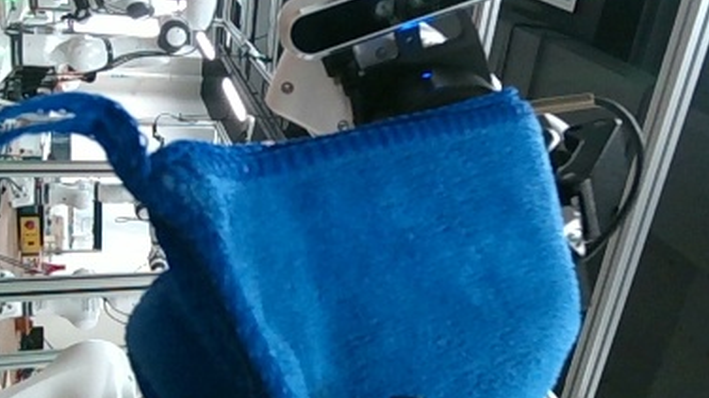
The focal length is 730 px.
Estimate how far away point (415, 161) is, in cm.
16.6
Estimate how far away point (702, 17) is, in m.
1.03
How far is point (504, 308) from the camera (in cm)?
16.5
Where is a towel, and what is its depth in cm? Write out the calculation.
Pixel: (355, 268)
Edge pixels: (145, 393), (545, 157)
Size in pixels = sqrt((545 - 145)^2 + (393 - 157)^2) = 464 px
Real size: about 10.4 cm
Distance = focal length * real size / size in pixels = 730 * 10.4 / 464 = 16.4 cm
